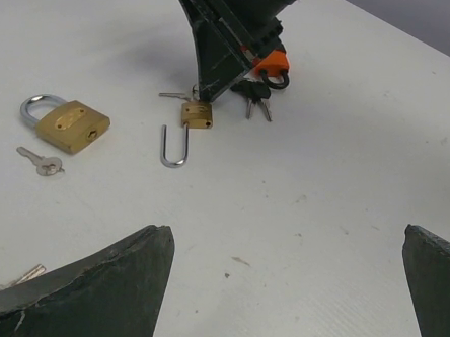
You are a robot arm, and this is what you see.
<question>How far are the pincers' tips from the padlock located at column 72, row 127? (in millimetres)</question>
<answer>276</answer>
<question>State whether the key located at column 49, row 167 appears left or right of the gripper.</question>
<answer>left</answer>
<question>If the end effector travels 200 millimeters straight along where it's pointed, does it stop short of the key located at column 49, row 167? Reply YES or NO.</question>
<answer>NO.</answer>
